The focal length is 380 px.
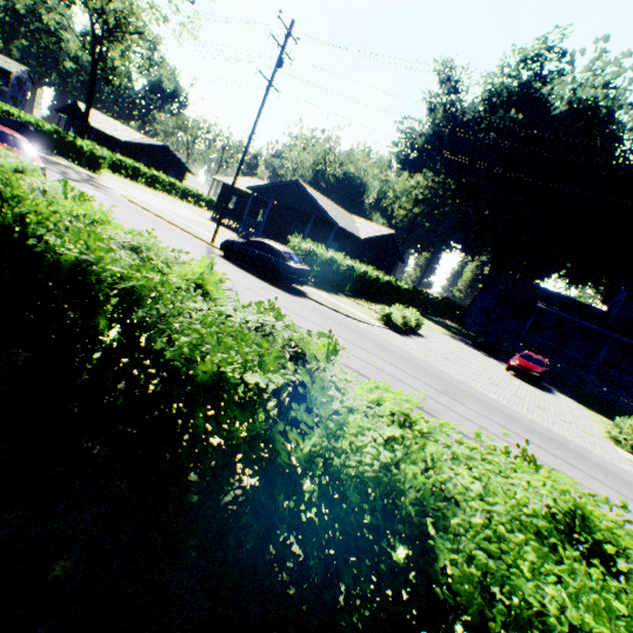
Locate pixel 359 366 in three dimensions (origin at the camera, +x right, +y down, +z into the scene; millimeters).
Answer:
(1150, 1350, 10068)

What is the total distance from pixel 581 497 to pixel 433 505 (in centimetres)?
90

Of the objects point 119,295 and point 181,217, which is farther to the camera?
point 181,217

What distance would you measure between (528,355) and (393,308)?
10531 millimetres

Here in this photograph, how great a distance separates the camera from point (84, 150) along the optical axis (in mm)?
36579

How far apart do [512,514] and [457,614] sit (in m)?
0.53

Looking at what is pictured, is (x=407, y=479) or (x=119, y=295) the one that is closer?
(x=407, y=479)

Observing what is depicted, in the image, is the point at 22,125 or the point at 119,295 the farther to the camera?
the point at 22,125

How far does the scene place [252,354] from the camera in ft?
8.02

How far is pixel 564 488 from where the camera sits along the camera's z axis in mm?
2183

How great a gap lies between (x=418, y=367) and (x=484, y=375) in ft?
21.6

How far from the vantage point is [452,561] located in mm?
1726

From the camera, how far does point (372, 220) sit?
6885 centimetres

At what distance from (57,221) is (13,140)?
15.7 m

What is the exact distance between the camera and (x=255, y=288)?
47.5ft

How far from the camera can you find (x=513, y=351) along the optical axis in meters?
28.9

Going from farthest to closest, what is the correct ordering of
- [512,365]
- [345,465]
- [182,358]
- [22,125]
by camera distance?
[22,125] → [512,365] → [182,358] → [345,465]

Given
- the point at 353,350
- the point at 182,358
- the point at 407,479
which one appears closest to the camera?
the point at 407,479

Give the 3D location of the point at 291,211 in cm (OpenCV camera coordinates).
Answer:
(-267, -1106, 3995)

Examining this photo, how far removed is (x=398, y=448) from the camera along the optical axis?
78.4 inches

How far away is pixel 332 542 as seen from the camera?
2040 millimetres

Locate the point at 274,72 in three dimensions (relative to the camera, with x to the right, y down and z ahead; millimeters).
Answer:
(-2143, -12485, 19596)

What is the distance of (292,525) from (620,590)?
1.64 meters
